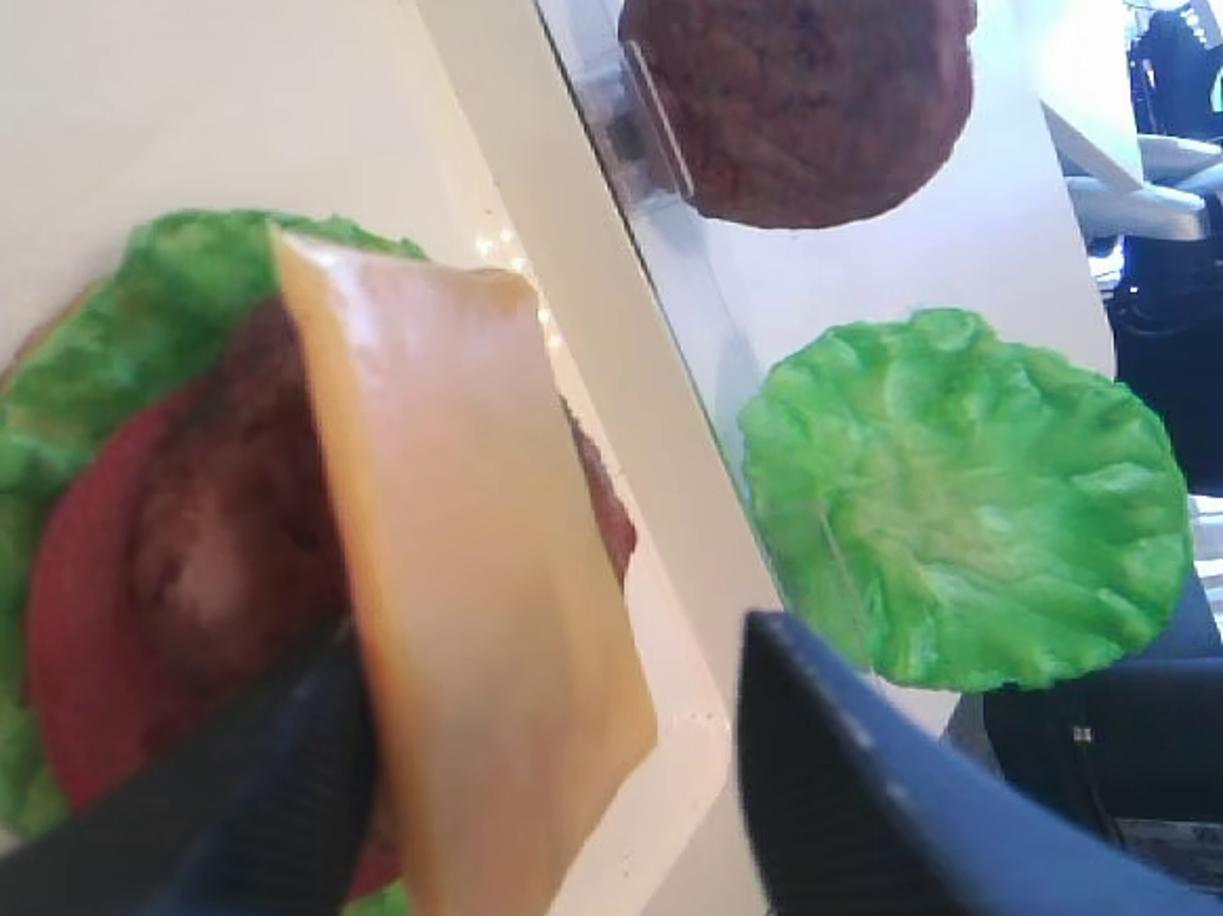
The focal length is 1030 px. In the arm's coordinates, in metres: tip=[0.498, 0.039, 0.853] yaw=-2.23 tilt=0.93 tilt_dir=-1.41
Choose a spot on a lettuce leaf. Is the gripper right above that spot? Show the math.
Lettuce leaf: pixel (961, 503)
Going straight down, the gripper lands at: (525, 651)
Offset right in the image ≈ 0.184 m
Offset up in the image ≈ 0.041 m
Image right, in the arm's axes = (cos(yaw), sin(yaw)) = (cos(-2.23), sin(-2.23)) = (-0.612, -0.790)
Image up, in the arm's axes = (-sin(yaw), cos(yaw)) = (0.790, -0.612)
Move = offset right * image right + offset up * image up = 0.184 * (-0.612, -0.790) + 0.041 * (0.790, -0.612) = (-0.080, -0.170) m
Target = tip + move = (0.498, 0.039) + (-0.080, -0.170) = (0.418, -0.131) m
Length of the move = sqrt((-0.080)^2 + (-0.170)^2) = 0.188 m
Lined up (within 0.02 m)? 0.188 >= 0.02, so no
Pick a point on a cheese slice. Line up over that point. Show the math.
Cheese slice: pixel (467, 587)
Going straight down, the gripper lands at: (525, 651)
Offset right in the image ≈ -0.011 m
Offset up in the image ≈ 0.007 m
Image right, in the arm's axes = (cos(yaw), sin(yaw)) = (cos(-2.23), sin(-2.23)) = (-0.612, -0.790)
Image up, in the arm's axes = (-sin(yaw), cos(yaw)) = (0.790, -0.612)
Move = offset right * image right + offset up * image up = -0.011 * (-0.612, -0.790) + 0.007 * (0.790, -0.612) = (0.012, 0.004) m
Target = tip + move = (0.498, 0.039) + (0.012, 0.004) = (0.510, 0.043) m
Length of the move = sqrt(0.012^2 + 0.004^2) = 0.013 m
Lined up already (within 0.02 m)? 0.013 < 0.02, so yes
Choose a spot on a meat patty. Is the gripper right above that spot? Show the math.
Meat patty: pixel (801, 72)
Going straight down, the gripper lands at: (525, 651)
Offset right in the image ≈ 0.108 m
Offset up in the image ≈ 0.137 m
Image right, in the arm's axes = (cos(yaw), sin(yaw)) = (cos(-2.23), sin(-2.23)) = (-0.612, -0.790)
Image up, in the arm's axes = (-sin(yaw), cos(yaw)) = (0.790, -0.612)
Move = offset right * image right + offset up * image up = 0.108 * (-0.612, -0.790) + 0.137 * (0.790, -0.612) = (0.042, -0.169) m
Target = tip + move = (0.498, 0.039) + (0.042, -0.169) = (0.540, -0.130) m
Length of the move = sqrt(0.042^2 + (-0.169)^2) = 0.174 m
Lined up (within 0.02 m)? 0.174 >= 0.02, so no
